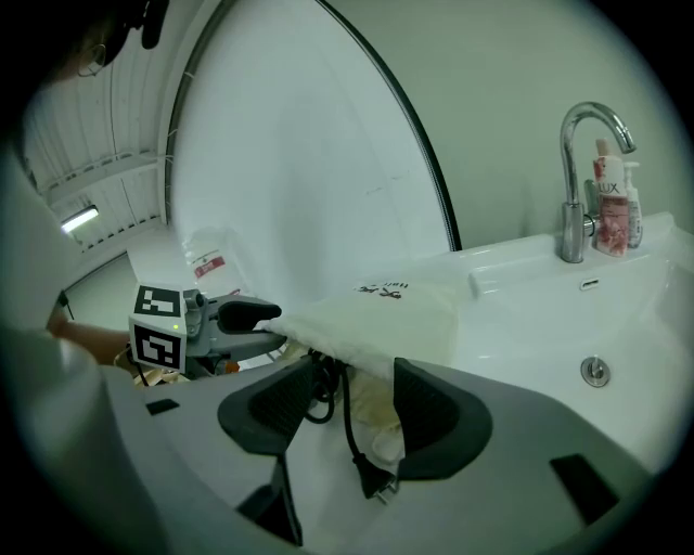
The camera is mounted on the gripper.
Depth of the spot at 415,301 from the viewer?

I'd estimate 8.4 in.

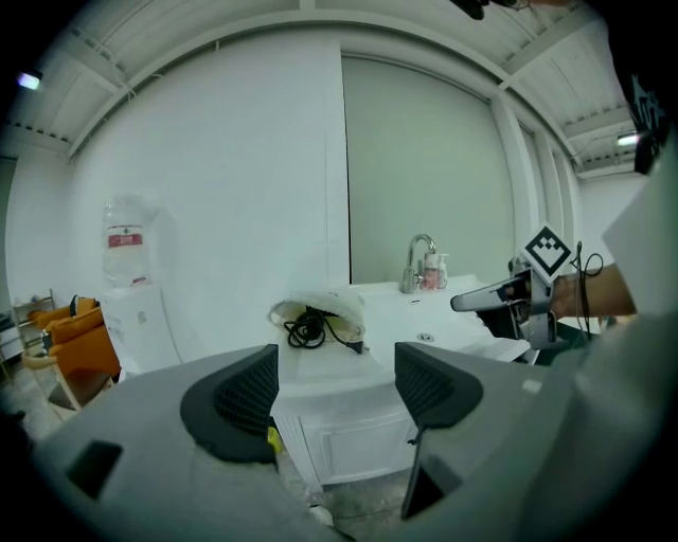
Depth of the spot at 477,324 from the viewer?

I'd estimate 22.8 in.

